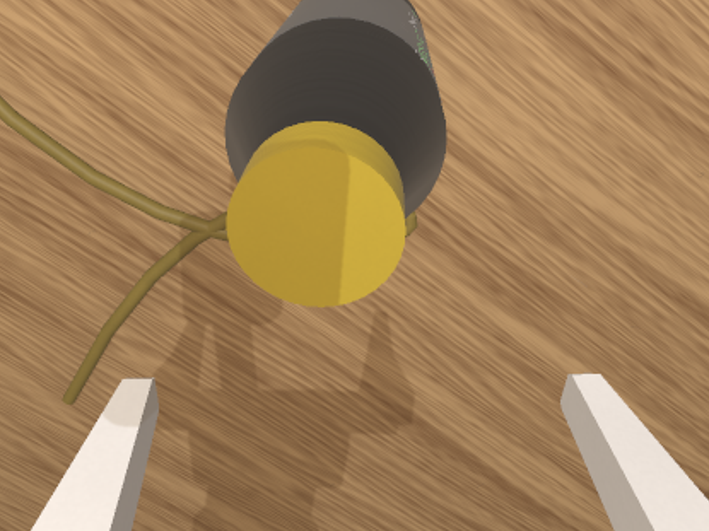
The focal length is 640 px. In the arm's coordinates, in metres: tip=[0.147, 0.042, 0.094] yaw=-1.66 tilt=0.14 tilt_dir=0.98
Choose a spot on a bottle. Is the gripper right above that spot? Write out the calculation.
Bottle: pixel (320, 171)
Spot straight below the gripper: (370, 237)
Error right in the image: about -0.009 m
Error up in the image: about 0.032 m
Image right, in the arm's axes = (cos(yaw), sin(yaw)) = (cos(-1.66), sin(-1.66)) = (-0.089, -0.996)
Image up, in the arm's axes = (-sin(yaw), cos(yaw)) = (0.996, -0.089)
Move = error right * image right + error up * image up = -0.009 * (-0.089, -0.996) + 0.032 * (0.996, -0.089) = (0.033, 0.006) m
New position = tip + move = (0.147, 0.042) + (0.033, 0.006) = (0.180, 0.048) m
Distance to move = sqrt(0.033^2 + 0.006^2) = 0.034 m
Lined up (within 0.02 m)? 0.034 >= 0.02, so no
